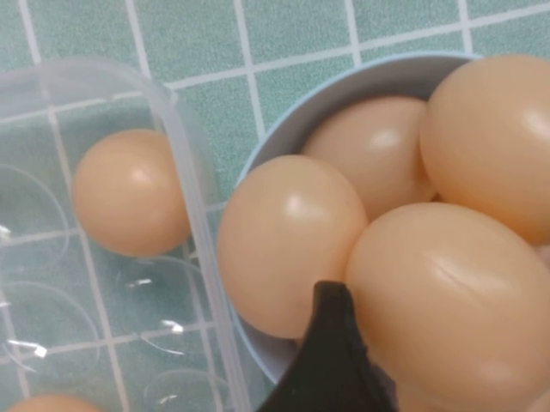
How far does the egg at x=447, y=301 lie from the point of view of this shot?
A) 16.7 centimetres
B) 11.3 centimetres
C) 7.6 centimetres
B) 11.3 centimetres
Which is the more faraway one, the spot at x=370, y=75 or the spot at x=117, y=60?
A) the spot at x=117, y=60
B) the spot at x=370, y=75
A) the spot at x=117, y=60
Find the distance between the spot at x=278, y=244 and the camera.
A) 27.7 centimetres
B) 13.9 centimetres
B) 13.9 centimetres
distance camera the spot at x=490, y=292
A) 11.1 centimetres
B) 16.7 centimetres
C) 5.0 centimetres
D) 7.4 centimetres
A) 11.1 centimetres
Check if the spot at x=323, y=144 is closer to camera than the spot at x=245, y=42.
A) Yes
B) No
A) Yes
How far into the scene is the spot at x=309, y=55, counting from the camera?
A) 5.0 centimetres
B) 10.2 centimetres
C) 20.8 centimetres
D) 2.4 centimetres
C) 20.8 centimetres
